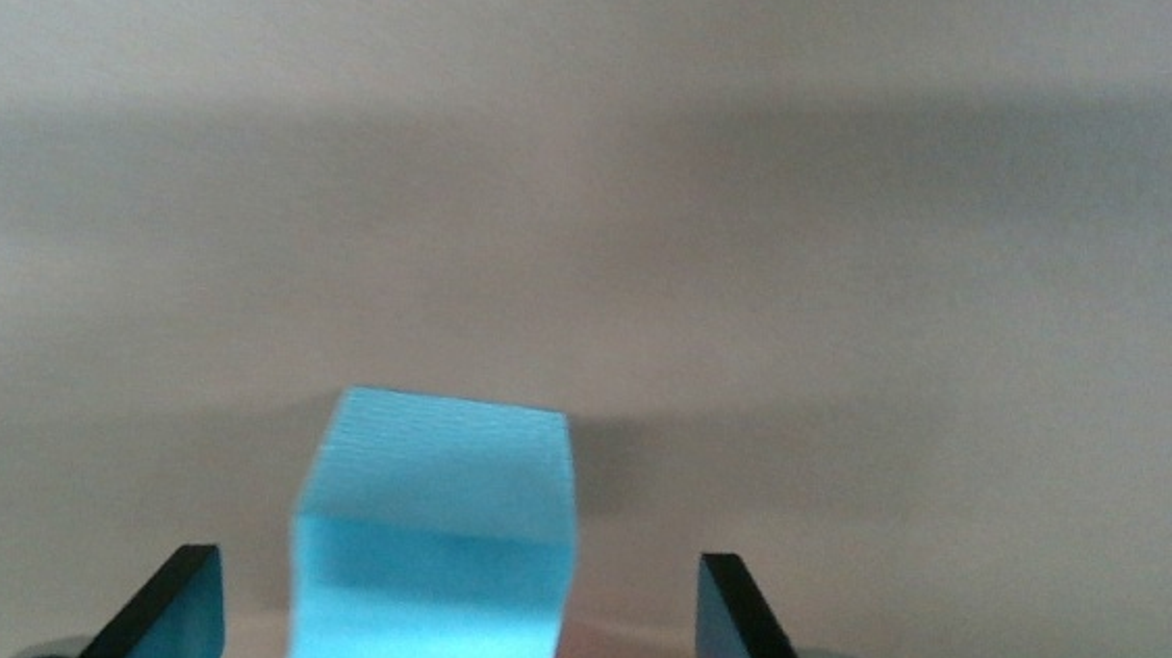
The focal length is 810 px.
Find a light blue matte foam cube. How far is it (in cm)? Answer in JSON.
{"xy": [434, 523], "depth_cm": 16.4}
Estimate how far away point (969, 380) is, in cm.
21.2
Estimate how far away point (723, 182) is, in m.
0.20
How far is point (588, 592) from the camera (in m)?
0.24
